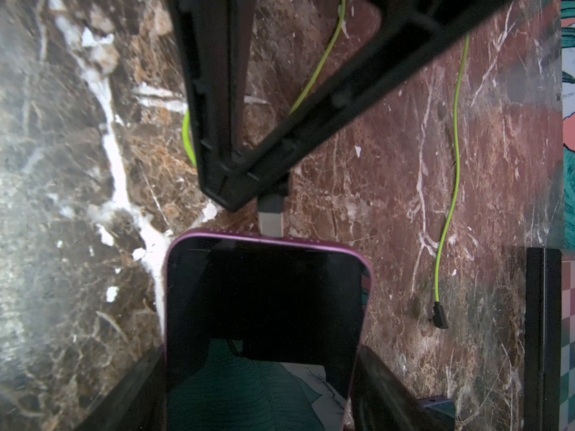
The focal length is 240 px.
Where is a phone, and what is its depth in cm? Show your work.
Position in the image: (268, 300)
Edges: (165, 329), (360, 332)
Size in pixels = sqrt((360 - 165)^2 + (332 - 329)^2) = 195 px
Actual size ≈ 7.0 cm
Depth = focal length * actual size / size in pixels = 240 * 7.0 / 195 = 8.6 cm
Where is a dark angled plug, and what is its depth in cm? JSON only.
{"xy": [438, 311], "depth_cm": 20.4}
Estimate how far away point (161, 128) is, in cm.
11.8
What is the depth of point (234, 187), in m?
0.07
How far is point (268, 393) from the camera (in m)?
0.09
